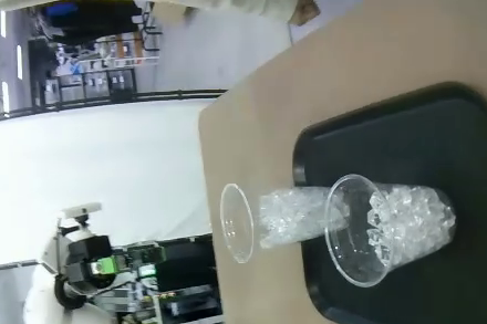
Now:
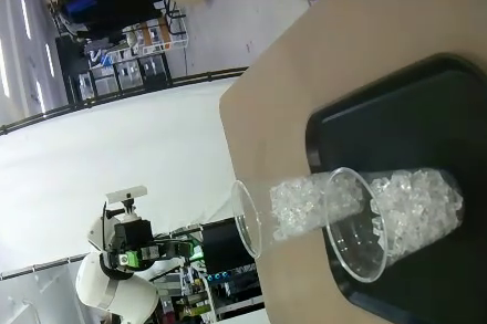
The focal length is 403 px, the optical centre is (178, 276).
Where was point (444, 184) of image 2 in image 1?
[439, 201]
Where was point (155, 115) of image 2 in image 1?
[122, 126]
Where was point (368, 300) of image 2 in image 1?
[344, 315]
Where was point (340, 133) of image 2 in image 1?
[330, 151]
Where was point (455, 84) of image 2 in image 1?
[459, 111]
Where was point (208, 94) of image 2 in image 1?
[179, 111]
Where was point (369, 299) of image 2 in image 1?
[346, 314]
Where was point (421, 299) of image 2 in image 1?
[400, 313]
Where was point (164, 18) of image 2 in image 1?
[140, 33]
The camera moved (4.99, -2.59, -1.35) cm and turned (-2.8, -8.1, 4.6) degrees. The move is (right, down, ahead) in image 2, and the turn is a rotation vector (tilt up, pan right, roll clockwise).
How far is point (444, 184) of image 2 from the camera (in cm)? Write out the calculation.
In image 1: (439, 201)
Lens distortion: too large to triangulate
Depth ≈ 28.2 cm
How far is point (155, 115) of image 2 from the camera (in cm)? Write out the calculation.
In image 1: (122, 126)
Lens distortion: too large to triangulate
Depth ≈ 241.3 cm
